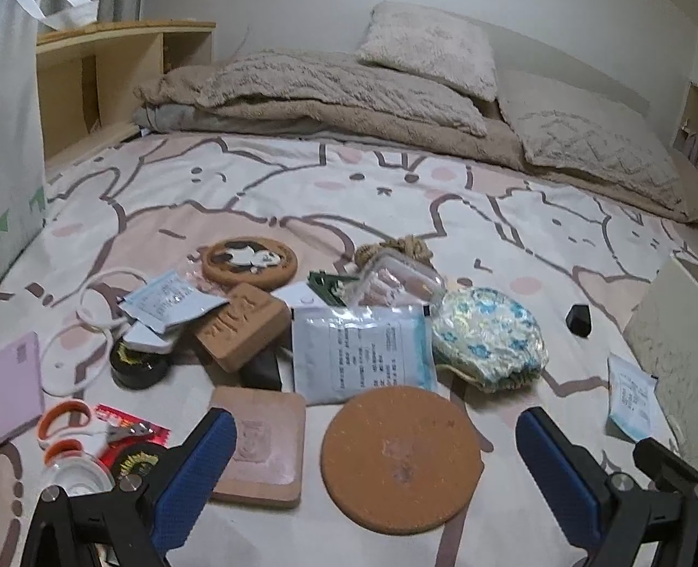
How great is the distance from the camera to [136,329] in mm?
210

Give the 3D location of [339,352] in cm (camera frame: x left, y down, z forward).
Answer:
(0.7, 4.6, 22.2)

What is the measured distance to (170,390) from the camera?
208mm

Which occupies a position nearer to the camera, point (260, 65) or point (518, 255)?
point (518, 255)

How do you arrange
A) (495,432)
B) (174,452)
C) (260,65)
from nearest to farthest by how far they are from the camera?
(174,452)
(495,432)
(260,65)

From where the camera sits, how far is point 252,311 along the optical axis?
0.773 feet

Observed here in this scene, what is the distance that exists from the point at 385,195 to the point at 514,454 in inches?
15.36

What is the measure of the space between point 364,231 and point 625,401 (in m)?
0.335

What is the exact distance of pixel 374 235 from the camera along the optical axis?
39.6cm

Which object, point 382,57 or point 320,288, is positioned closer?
point 320,288

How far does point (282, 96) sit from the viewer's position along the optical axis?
64.4 cm

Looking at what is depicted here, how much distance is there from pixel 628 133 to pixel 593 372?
0.970m

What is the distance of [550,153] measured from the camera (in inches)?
26.78

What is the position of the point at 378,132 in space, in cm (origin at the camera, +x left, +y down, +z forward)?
(-5.9, -33.3, 68.3)

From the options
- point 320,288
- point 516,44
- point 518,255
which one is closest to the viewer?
point 320,288

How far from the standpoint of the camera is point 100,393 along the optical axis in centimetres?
18.7

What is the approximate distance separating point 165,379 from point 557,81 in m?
1.243

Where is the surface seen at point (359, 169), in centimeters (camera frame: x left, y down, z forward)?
(-1.5, -19.4, 54.5)

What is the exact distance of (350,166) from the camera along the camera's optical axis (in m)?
0.550

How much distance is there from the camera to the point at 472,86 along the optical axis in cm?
74.3

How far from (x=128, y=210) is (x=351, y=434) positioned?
16.35 inches

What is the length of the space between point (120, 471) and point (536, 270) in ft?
1.438

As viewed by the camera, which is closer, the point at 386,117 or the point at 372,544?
the point at 372,544
